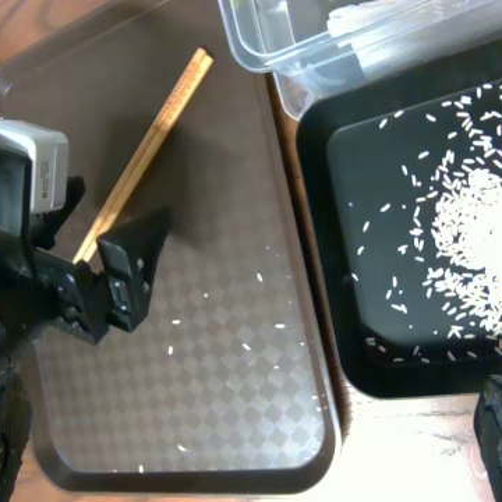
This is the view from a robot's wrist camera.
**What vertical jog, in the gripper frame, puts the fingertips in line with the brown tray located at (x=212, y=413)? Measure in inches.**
Down 7.7 inches.

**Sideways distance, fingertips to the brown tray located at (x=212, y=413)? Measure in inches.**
Left 1.1 inches.

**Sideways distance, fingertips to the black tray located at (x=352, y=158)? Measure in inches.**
Right 2.8 inches.

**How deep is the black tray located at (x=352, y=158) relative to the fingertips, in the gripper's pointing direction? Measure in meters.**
0.240 meters.

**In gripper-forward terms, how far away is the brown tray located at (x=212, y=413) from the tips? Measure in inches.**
7.9 inches.

